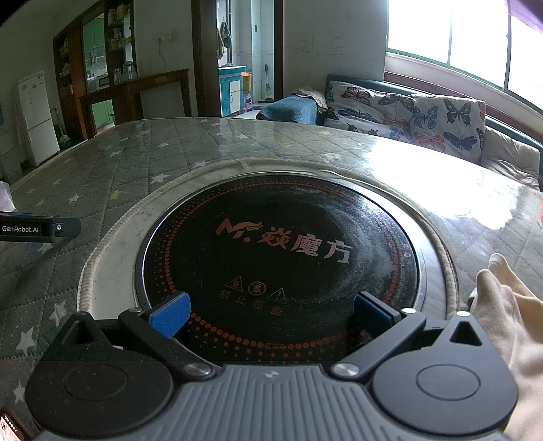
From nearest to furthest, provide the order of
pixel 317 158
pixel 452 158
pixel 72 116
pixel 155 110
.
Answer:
pixel 317 158
pixel 452 158
pixel 155 110
pixel 72 116

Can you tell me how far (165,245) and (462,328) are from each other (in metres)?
0.203

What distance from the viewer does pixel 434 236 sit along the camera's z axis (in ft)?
0.652

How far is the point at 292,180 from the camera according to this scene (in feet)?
0.906

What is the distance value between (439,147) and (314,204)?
1.533 metres

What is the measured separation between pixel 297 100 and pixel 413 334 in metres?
1.425

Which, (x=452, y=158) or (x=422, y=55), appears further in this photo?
(x=422, y=55)

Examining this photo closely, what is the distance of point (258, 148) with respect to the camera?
347 mm

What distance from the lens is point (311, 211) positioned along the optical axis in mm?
232

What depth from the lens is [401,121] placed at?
4.351ft

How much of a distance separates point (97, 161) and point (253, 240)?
35.5 centimetres

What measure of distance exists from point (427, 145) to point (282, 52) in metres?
1.238

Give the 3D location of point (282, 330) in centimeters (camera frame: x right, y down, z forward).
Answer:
(0.6, 5.5, 13.9)

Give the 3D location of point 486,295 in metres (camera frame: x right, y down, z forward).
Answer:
(0.133, 0.037, 0.112)

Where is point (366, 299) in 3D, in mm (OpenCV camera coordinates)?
(48, 33, 122)

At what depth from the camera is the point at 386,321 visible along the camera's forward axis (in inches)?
3.68

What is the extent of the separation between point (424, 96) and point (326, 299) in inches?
66.56

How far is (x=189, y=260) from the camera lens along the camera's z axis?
0.182 metres

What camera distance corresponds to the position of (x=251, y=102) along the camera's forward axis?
11.286ft

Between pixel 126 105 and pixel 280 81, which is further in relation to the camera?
pixel 280 81

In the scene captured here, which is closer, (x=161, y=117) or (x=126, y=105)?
(x=126, y=105)

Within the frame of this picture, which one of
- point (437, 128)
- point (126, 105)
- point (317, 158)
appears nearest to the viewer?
point (317, 158)

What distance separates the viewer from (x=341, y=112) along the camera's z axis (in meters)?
1.402
